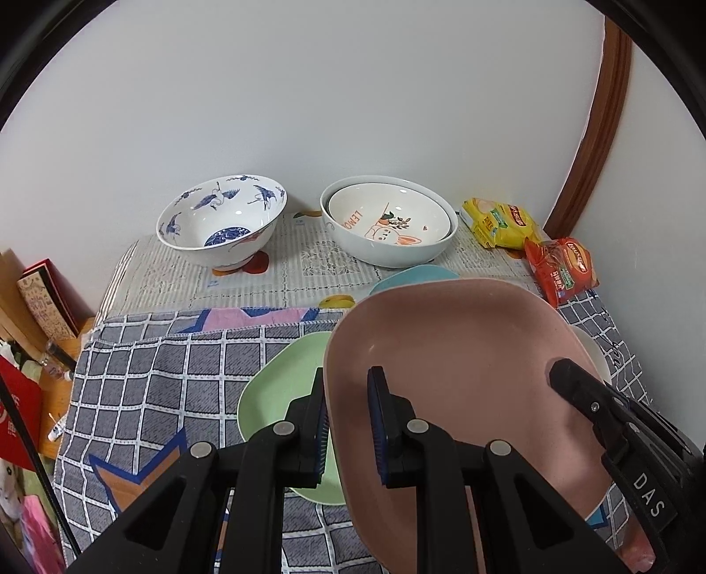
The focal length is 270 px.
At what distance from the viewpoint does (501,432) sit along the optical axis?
0.385 feet

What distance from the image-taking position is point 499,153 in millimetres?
421

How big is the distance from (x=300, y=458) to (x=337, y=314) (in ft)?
0.783

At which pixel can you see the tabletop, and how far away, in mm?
(154, 366), 230 mm

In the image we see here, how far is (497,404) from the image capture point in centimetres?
12.7

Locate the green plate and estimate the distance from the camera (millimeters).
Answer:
[282, 389], 245 millimeters

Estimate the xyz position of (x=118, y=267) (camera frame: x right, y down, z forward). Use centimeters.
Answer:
(-39.4, -6.8, 33.5)

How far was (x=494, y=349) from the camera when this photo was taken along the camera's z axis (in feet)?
0.476

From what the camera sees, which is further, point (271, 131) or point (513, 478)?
point (271, 131)

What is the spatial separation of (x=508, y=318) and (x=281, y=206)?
0.282 meters

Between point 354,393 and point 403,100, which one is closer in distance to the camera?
point 354,393

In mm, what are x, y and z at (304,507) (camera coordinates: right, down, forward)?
(-37, 164, 177)

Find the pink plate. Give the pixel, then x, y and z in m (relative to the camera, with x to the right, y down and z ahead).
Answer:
[463,366], at (0.064, 0.033, 0.140)

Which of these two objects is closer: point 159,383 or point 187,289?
point 159,383

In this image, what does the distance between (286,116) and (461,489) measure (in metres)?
0.443

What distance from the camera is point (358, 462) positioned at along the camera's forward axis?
0.101 meters

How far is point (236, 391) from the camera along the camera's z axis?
24.4 cm

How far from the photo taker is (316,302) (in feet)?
1.064

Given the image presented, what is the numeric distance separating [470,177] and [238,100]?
1.444ft

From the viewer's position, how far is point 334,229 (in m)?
0.328
